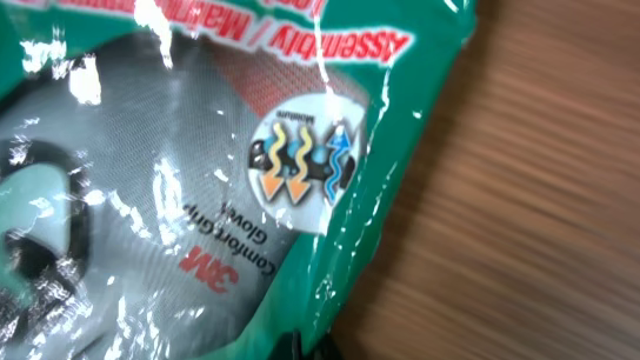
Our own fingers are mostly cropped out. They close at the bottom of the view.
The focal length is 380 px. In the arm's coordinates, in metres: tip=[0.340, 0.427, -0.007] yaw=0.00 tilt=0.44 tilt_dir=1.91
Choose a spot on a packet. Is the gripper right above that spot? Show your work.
Packet: at (175, 135)
Where the gripper would land: (308, 345)
Offset right in the picture ≈ -0.035 m
Offset up in the picture ≈ 0.054 m
Picture right, in the arm's axes = (cos(yaw), sin(yaw)) = (cos(0.00), sin(0.00)) = (1.000, 0.000)
Picture up, in the arm's axes = (-sin(yaw), cos(yaw)) = (0.000, 1.000)
Move = offset right × picture right + offset up × picture up = -0.035 × (1.000, 0.000) + 0.054 × (0.000, 1.000) = (-0.035, 0.054) m
New position = tip + move = (0.340, 0.427) + (-0.035, 0.054) = (0.305, 0.481) m
Length of the move = √((-0.035)² + 0.054²) = 0.064 m
Lined up (within 0.02 m)? 0.064 ≥ 0.02, so no
